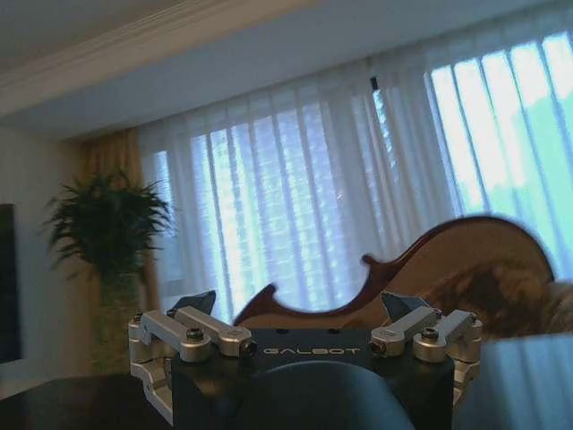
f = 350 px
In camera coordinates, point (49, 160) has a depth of 106.4 in.
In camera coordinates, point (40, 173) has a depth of 102.8 in.
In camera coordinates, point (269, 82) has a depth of 97.1 in.
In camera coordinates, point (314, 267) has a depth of 98.8 in.
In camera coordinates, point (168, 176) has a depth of 115.5 in.
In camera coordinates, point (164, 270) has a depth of 111.7 in.
